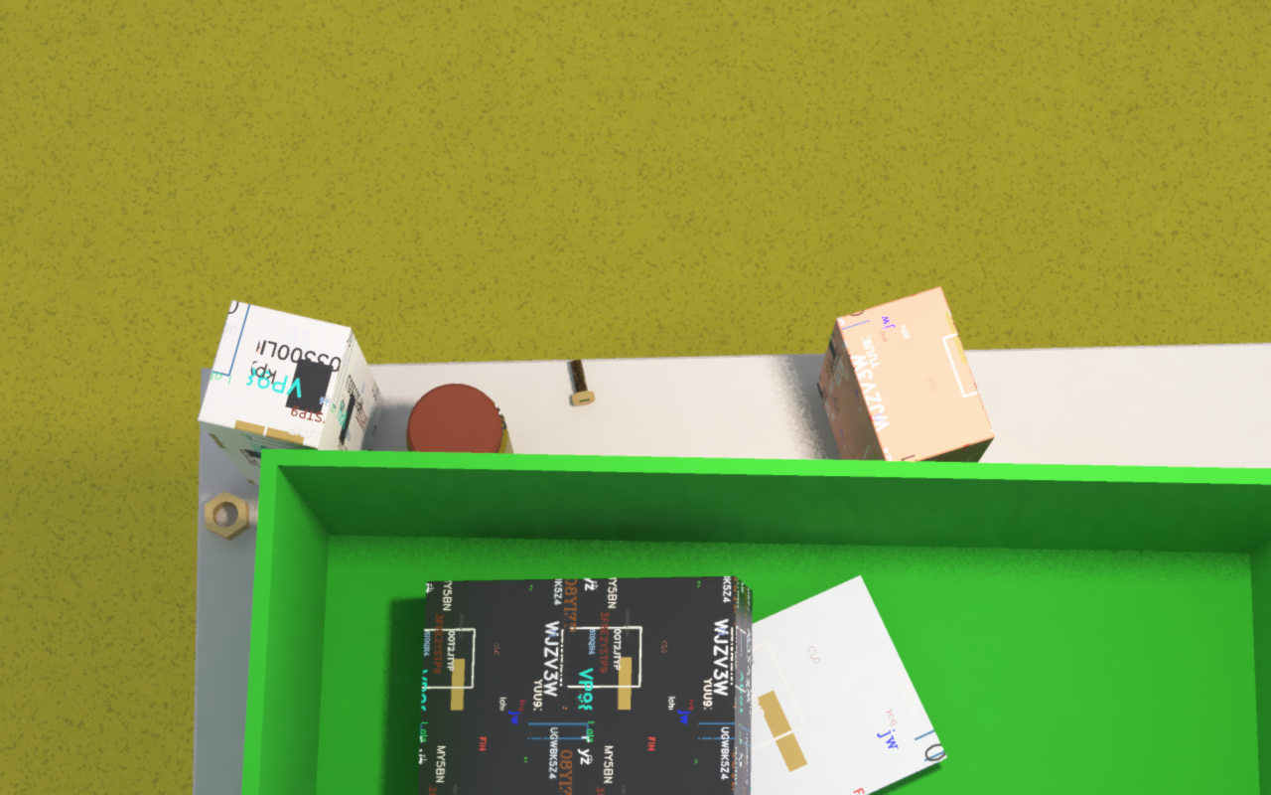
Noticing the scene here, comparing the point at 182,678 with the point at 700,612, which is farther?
the point at 182,678

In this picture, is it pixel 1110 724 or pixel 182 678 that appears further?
pixel 182 678

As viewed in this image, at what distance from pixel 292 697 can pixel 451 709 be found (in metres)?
0.10

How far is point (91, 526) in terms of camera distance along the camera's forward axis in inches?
97.15

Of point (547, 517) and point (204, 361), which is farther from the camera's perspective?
point (204, 361)

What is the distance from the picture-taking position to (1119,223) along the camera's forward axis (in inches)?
99.95

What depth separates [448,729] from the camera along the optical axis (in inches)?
55.65

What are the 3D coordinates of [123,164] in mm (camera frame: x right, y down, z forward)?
(-554, -252, 2559)

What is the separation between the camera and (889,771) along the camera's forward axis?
1.44 meters

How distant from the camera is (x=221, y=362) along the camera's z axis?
1340mm

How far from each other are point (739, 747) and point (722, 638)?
6.5cm

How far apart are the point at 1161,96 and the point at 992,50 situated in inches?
7.46

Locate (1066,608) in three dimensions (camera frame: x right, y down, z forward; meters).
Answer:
(0.271, 0.133, 1.485)

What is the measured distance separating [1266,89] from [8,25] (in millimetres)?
1378

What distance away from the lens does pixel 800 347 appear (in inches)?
98.76

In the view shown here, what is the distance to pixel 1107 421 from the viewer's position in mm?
1516

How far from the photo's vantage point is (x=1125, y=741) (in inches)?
57.71
